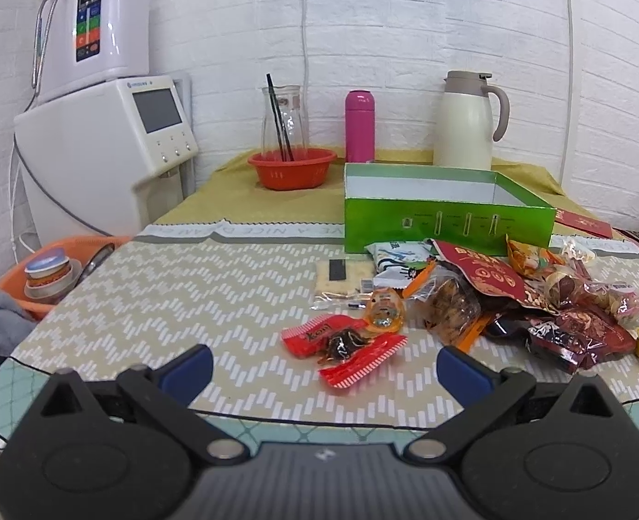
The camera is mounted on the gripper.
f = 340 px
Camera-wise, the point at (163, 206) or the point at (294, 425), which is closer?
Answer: The point at (294, 425).
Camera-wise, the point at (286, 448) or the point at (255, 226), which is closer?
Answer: The point at (286, 448).
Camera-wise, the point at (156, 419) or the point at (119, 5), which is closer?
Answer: The point at (156, 419).
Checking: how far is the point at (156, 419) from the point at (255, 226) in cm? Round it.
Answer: 45 cm.
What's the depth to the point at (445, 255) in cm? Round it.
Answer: 31 cm.
